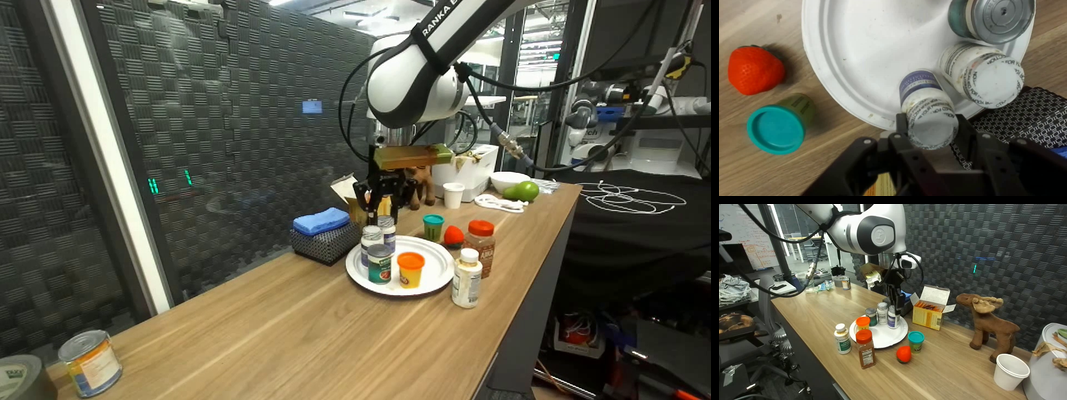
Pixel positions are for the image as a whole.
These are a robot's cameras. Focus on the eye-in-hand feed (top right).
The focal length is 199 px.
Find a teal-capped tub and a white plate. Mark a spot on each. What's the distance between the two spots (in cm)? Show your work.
Teal-capped tub: pixel (776, 129), depth ≈ 19.0 cm
White plate: pixel (871, 54), depth ≈ 21.4 cm
Offset in the image plane ≈ 11.6 cm
Depth offset = 21.4 − 19.0 = 2.4 cm
Straight-line distance = √(offset in the image plane² + depth offset²) = √(11.6² + 2.4²) = 11.8 cm
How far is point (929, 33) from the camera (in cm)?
20.8
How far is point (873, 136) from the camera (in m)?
0.26
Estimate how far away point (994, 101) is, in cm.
14.4
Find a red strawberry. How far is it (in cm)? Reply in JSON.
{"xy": [755, 69], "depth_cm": 17.8}
